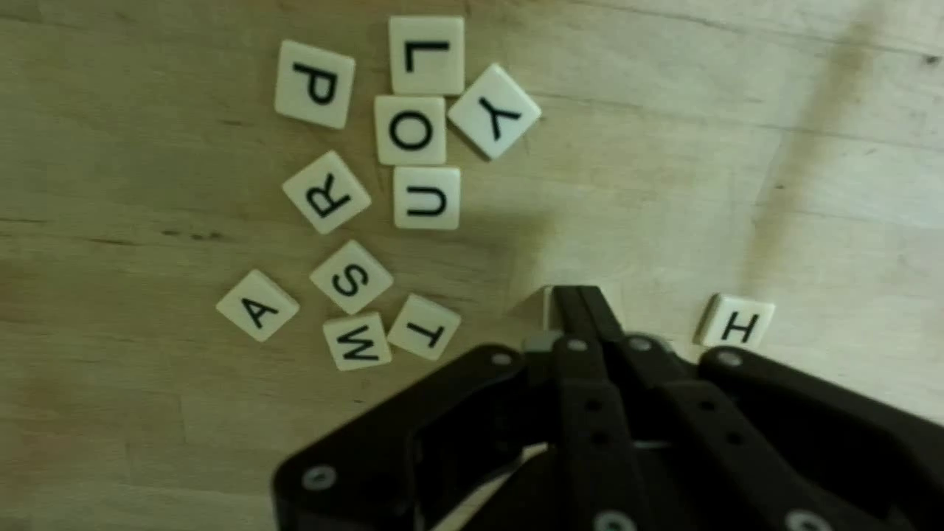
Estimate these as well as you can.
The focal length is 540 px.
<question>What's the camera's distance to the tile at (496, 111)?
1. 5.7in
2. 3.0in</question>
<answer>1</answer>
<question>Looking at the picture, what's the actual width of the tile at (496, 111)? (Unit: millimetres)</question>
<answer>19mm</answer>
